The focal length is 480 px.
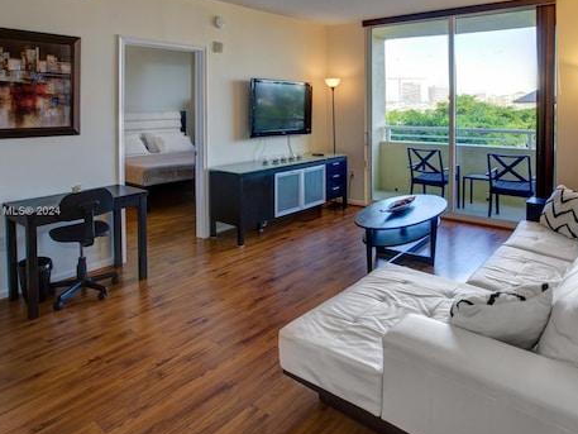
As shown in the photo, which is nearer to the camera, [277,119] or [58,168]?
[58,168]

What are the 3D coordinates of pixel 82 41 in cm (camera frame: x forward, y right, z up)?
(389, -164, 140)

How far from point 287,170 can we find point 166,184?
7.11 feet

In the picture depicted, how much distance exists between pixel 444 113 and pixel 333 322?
441 centimetres

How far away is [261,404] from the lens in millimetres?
2317

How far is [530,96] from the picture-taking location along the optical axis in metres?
5.23

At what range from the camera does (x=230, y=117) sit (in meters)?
5.41

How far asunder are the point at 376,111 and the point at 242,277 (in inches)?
140

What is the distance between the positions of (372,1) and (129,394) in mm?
4499

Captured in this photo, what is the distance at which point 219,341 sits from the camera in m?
2.97

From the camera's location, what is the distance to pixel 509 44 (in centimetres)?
532

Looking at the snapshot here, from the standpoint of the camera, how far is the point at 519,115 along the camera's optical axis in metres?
5.38

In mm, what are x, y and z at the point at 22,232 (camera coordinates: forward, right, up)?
(3729, -2023, -114)

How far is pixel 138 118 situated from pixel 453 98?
16.2ft

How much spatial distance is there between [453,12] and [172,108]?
510 centimetres

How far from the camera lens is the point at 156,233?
5.52 meters

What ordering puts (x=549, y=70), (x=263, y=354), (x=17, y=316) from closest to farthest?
(x=263, y=354)
(x=17, y=316)
(x=549, y=70)

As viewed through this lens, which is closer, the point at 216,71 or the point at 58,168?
the point at 58,168

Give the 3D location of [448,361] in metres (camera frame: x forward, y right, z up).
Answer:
(1.58, 0.53, -0.47)

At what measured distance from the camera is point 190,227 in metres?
5.79

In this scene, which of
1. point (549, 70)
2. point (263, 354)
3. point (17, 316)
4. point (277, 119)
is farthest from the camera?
point (277, 119)

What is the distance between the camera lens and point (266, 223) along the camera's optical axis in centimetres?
582
